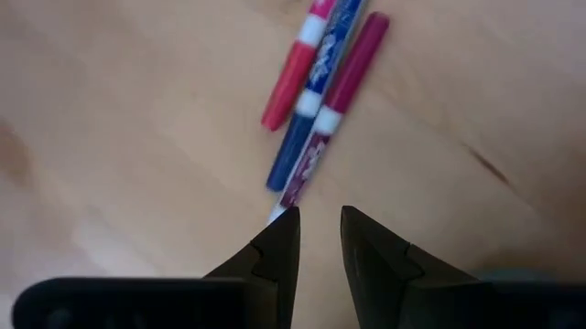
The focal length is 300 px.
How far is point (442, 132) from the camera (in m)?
0.139
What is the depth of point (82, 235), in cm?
25.6
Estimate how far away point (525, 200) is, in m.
0.134
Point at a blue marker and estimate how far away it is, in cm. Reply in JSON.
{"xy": [320, 79], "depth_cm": 14.6}
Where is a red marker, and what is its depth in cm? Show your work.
Pixel: (304, 49)
Endpoints: (287, 58), (310, 68)
Apparent size = √((310 − 287)² + (68 − 58)²) = 25 px
True size ≈ 1.3 cm
Depth = focal length × true size / apparent size = 300 × 1.3 / 25 = 15.6 cm
